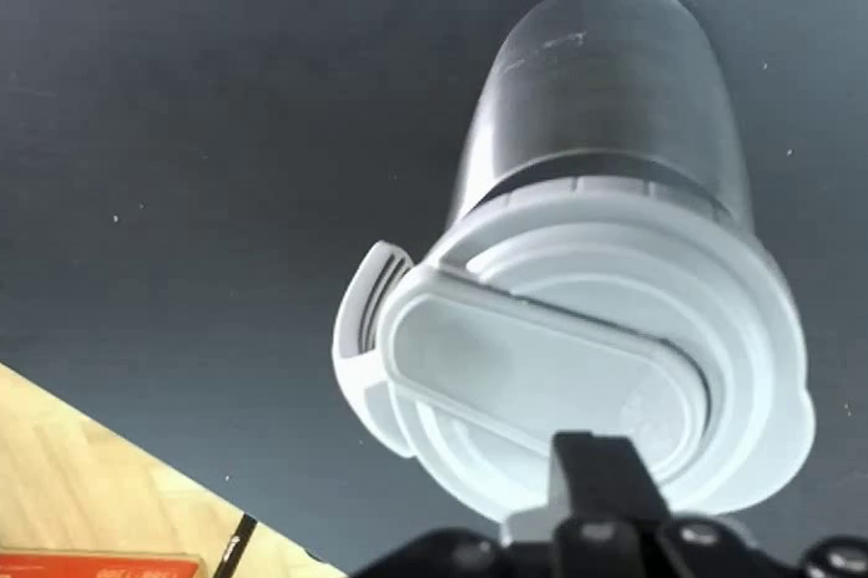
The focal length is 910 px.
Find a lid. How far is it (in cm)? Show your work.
Location: (591, 315)
Edge pixels: (376, 353), (802, 340)
Span in pixels = √((802 - 376)² + (353 - 340)²) = 426 px
True span ≈ 8.6 cm
Depth = focal length × true span / span in pixels = 910 × 8.6 / 426 = 18.4 cm
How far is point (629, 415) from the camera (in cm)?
19.0
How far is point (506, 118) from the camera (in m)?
0.246
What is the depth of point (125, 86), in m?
0.429
